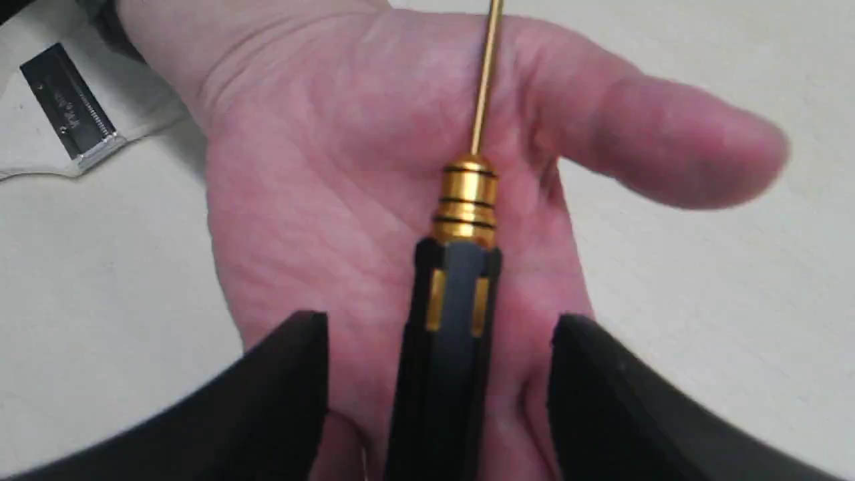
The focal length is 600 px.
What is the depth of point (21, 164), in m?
0.34
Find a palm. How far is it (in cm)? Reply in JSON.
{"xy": [321, 168], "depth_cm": 13.2}
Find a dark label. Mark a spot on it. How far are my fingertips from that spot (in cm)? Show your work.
Where the fingertips would meet: at (439, 356), depth ≈ 12.1 cm
Dark label: at (66, 106), depth ≈ 35.1 cm
Ahead = object depth − fingertip depth = 35.1 − 12.1 = 23.0 cm
Right of the fingertips ≈ -21.3 cm
Down from the fingertips ≈ -9.6 cm
Total distance = √(ahead² + right² + down²) = √(23.0² + (-21.3)² + (-9.6)²) = 32.8 cm
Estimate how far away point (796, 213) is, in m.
0.27
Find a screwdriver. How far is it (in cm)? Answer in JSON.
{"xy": [461, 201], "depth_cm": 11.7}
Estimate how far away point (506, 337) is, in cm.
12.4
